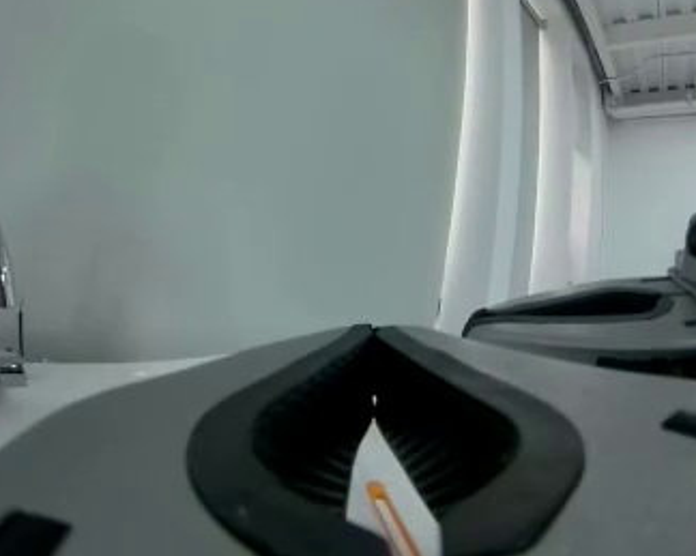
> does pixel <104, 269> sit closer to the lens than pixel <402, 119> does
yes
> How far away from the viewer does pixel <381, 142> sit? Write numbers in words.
ninety-two centimetres
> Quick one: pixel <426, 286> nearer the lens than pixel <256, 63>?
no
